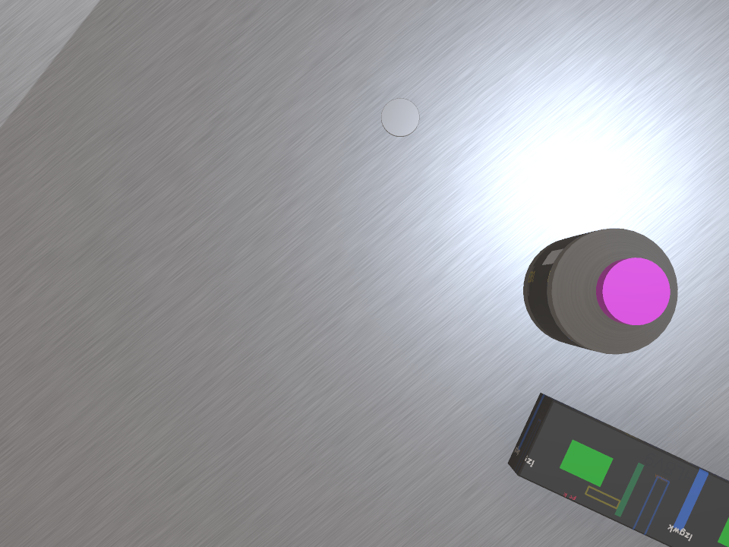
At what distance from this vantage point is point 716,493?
536 millimetres

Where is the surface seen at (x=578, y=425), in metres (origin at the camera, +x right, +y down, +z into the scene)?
(0.113, 0.080, 0.537)

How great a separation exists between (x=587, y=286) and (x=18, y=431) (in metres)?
0.329

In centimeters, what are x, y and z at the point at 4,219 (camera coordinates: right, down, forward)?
(-20.5, -3.0, 57.9)

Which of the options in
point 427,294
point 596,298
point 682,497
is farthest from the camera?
point 427,294

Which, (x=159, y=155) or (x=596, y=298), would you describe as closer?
(x=596, y=298)

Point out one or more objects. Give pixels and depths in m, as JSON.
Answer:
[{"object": "bottle", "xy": [602, 291], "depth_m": 0.451}]

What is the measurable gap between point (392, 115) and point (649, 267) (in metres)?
0.189

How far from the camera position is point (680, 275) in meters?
0.578

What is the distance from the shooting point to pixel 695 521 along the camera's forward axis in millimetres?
536

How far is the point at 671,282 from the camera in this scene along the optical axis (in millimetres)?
483

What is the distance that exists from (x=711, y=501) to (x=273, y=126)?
314 mm

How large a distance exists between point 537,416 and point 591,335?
0.297 feet

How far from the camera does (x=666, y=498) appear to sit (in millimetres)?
536

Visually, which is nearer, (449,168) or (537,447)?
(537,447)

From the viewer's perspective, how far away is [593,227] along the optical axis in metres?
0.578

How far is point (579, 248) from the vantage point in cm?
48.6

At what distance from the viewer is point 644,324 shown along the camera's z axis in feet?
1.547
